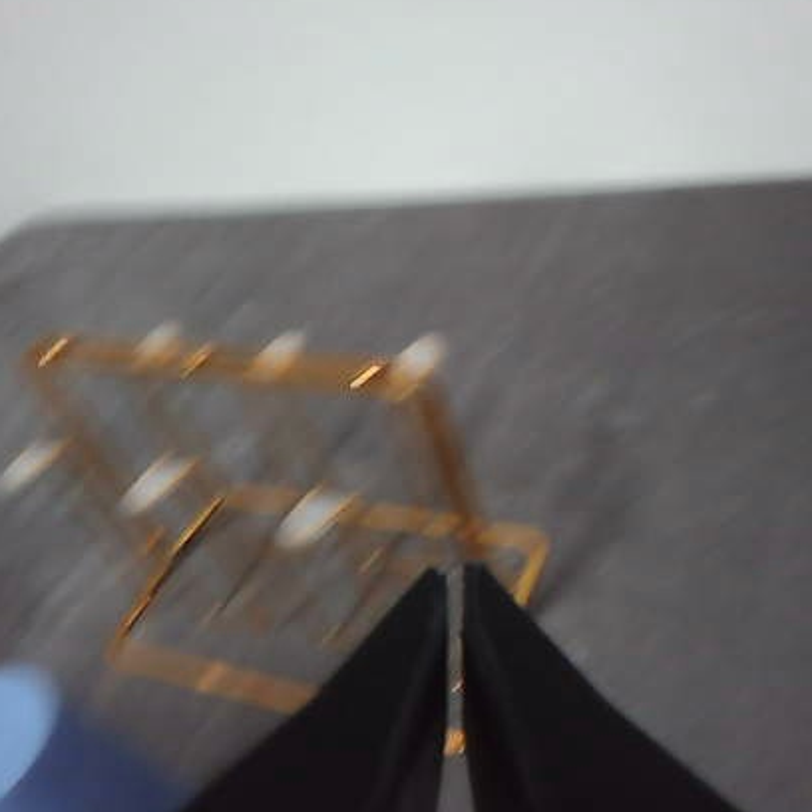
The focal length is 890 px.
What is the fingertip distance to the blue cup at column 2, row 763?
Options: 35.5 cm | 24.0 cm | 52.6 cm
24.0 cm
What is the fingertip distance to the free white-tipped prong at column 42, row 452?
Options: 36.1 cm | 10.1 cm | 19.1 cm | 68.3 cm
36.1 cm
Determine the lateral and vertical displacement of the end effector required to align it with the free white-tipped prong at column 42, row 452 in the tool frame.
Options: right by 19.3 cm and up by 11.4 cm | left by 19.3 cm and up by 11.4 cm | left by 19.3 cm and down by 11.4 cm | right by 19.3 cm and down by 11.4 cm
left by 19.3 cm and down by 11.4 cm
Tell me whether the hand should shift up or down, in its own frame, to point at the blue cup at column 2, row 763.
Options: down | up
down
